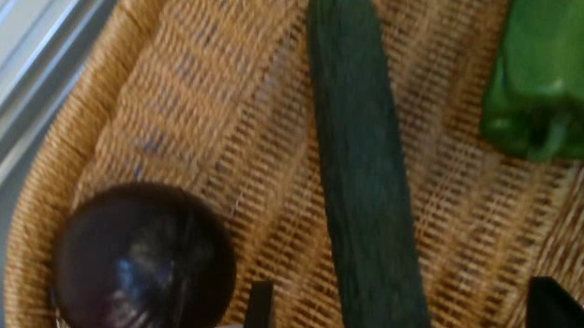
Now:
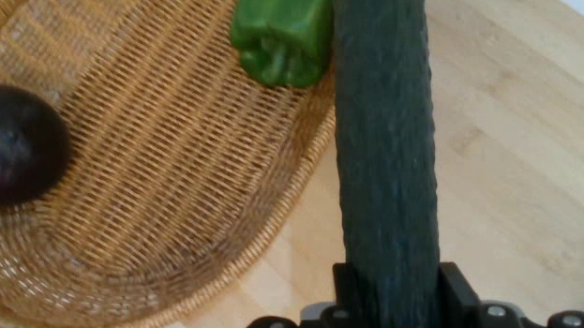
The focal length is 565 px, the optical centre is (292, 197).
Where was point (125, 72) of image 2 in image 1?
[289, 132]
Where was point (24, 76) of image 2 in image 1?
[152, 145]
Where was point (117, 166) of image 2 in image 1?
[293, 274]
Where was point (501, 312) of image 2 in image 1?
out of view
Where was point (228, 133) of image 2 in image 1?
[455, 227]
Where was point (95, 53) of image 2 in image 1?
[241, 102]
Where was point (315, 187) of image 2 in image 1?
out of view
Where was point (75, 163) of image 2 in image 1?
[232, 271]
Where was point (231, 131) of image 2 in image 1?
[459, 224]
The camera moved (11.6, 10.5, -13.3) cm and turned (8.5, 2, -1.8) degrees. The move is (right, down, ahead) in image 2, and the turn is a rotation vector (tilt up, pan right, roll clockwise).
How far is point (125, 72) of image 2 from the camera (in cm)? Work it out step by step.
Match in image 1: (289, 132)
Lens distortion: small
Corrected for the turn = (289, 132) rotated by (-8.5, -2, 1.8) degrees = (270, 216)
Disparity in x = 270 - 125 = 145 px
Pixels from centre = 270 - 292 = -22 px
Depth = (focal length × move right - pixels from centre × move ahead) / disparity = (565 × 11.6 - (-22) × (-13.3)) / 145 = (6554 - 292.6) / 145 = 6261.4 / 145 = 43.2 cm
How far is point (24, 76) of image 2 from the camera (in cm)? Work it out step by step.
Match in image 1: (152, 145)
Lens distortion: small
Corrected for the turn = (152, 145) rotated by (-8.5, -2, 1.8) degrees = (132, 224)
Disparity in y = 224 - 76 = 148 px
Pixels from centre = 224 - 197 = 27 px
Depth = (focal length × move down - pixels from centre × move ahead) / disparity = (565 × 10.5 - 27 × (-13.3)) / 148 = (5932.5 - (-359.1)) / 148 = 6291.6 / 148 = 42.5 cm
